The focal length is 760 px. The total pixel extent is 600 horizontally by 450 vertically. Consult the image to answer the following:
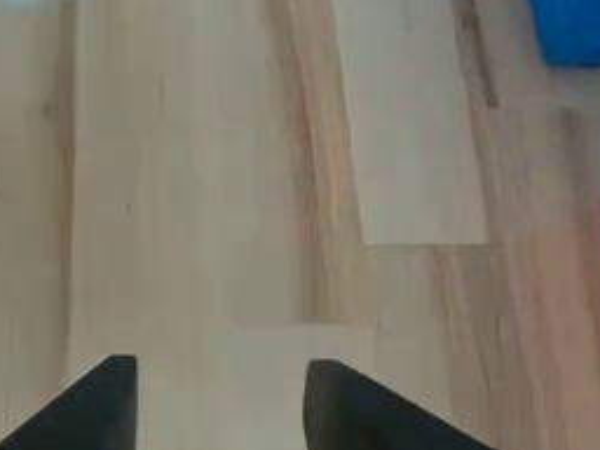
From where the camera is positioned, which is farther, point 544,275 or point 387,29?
point 387,29

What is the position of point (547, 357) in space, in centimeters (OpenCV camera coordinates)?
(7.4, 4.1, 24.7)

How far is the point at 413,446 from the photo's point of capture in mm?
79

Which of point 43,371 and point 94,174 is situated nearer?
point 43,371

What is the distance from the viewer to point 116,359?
10.0cm

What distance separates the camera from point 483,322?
24.8cm

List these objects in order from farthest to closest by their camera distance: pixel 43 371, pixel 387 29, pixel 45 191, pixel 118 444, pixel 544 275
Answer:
1. pixel 387 29
2. pixel 544 275
3. pixel 45 191
4. pixel 43 371
5. pixel 118 444

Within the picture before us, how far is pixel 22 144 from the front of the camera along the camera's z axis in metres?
0.240

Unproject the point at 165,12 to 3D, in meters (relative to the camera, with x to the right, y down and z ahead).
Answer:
(-0.049, -0.076, 0.271)

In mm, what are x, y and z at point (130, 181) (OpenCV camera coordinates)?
(-56, -14, 243)

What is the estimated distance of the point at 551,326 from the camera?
0.826 ft

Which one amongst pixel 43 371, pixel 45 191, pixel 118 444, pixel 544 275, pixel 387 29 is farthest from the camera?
pixel 387 29

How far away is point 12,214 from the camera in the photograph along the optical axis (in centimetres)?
23.0

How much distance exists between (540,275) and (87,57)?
0.544 feet

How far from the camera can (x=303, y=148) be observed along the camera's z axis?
0.260 meters

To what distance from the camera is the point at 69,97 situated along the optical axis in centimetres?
25.0

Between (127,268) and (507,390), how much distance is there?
0.120 m

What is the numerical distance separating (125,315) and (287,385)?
5.3 centimetres

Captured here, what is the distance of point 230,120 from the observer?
25.9 cm

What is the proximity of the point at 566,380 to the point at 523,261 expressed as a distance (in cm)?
3.9

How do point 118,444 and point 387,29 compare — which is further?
point 387,29

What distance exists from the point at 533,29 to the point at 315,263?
12.6 centimetres

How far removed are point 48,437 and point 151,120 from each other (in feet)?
0.623
